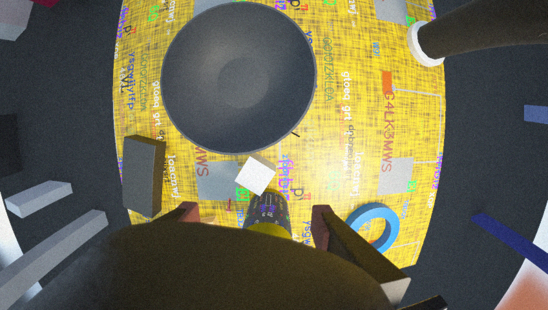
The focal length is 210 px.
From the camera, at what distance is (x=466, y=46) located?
170mm

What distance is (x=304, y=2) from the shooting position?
0.277 m

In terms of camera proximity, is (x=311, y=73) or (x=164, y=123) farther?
(x=164, y=123)

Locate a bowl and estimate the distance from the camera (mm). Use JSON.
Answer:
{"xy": [238, 78], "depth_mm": 300}

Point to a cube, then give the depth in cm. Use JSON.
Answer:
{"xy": [256, 174], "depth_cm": 28.9}

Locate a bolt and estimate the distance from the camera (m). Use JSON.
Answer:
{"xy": [229, 206], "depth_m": 0.338}

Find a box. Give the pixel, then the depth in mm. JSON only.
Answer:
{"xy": [143, 174], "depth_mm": 296}

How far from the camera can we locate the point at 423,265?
1.123 m

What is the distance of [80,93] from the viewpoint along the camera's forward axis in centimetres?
89.6

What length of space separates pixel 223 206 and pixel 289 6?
0.358 meters

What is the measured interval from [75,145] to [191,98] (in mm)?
1419

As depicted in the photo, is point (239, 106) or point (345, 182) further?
point (345, 182)

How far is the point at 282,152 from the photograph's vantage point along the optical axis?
32.6cm

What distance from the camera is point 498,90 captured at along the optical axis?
0.859 m

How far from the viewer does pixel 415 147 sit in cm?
32.3

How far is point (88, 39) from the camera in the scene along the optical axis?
2.704 feet

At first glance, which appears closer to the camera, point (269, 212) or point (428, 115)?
point (269, 212)

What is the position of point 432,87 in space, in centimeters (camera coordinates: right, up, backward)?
(30.2, 12.9, -30.0)

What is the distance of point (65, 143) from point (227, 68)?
5.195 ft

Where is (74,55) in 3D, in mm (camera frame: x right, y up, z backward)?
(-1383, 688, -841)

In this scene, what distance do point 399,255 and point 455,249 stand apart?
1523 millimetres
